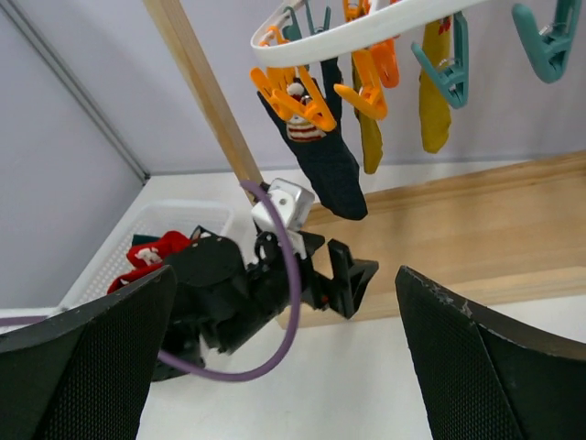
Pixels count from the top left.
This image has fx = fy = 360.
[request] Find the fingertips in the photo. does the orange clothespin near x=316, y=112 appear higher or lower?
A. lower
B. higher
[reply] B. higher
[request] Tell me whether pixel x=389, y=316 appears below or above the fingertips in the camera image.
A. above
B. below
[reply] B. below
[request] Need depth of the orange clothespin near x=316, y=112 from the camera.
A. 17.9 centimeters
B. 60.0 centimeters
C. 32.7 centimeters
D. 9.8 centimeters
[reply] C. 32.7 centimeters
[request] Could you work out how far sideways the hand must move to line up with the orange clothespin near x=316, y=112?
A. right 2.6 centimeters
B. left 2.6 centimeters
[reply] A. right 2.6 centimeters
